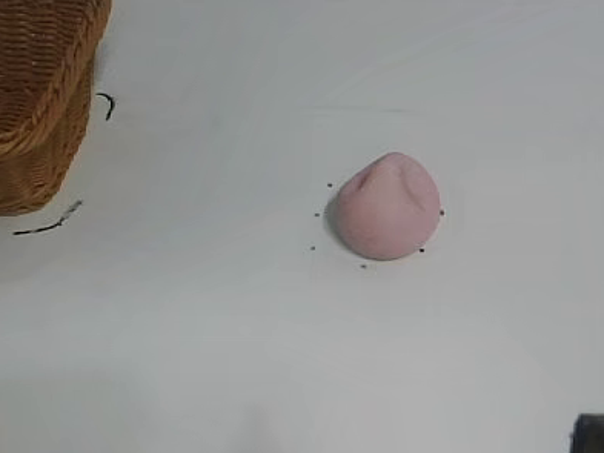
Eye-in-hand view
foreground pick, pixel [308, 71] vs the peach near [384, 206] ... The peach near [384, 206]
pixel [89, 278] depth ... 0.481 metres
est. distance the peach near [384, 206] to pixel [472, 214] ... 0.078 metres
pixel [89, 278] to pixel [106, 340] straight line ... 0.052 metres
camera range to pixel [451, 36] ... 0.657 metres
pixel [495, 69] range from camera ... 0.620 metres
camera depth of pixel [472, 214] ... 0.506 metres
